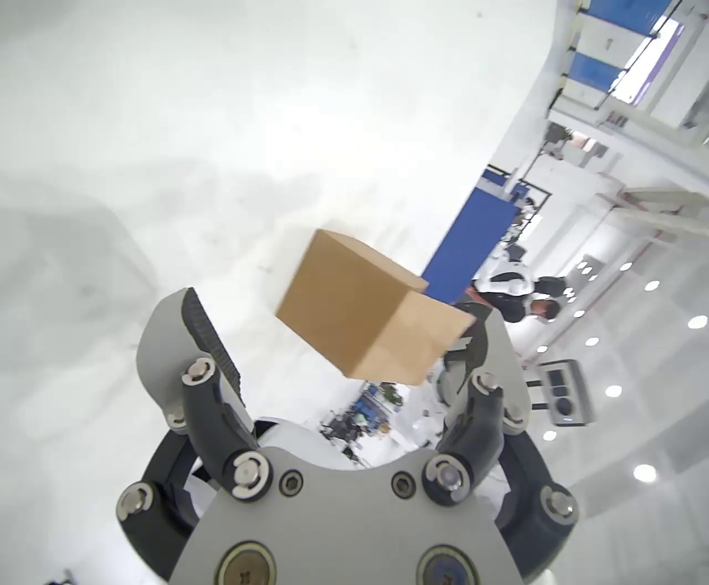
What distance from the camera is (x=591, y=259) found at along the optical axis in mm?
5900

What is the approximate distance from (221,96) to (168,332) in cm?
8.3

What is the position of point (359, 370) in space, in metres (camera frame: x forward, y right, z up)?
(0.197, 0.010, -0.053)

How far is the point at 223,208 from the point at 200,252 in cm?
2.4

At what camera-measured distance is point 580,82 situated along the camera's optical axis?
3.922 metres

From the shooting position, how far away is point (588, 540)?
3.839 m

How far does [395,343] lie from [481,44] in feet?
0.910

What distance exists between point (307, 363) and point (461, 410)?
0.305 meters

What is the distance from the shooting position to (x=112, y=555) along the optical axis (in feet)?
0.706

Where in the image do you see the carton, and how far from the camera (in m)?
(365,315), 0.186 m

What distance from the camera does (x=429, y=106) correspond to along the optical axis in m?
0.216

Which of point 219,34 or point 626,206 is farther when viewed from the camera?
point 626,206

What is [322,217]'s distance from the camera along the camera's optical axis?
18.9 cm

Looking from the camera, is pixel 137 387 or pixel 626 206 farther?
pixel 626 206

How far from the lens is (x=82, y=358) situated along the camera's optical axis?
103mm

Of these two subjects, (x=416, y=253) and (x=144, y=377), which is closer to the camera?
(x=144, y=377)

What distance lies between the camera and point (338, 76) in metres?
0.124

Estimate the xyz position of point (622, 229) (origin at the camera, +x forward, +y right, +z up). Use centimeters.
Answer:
(544.5, 613.7, 157.6)
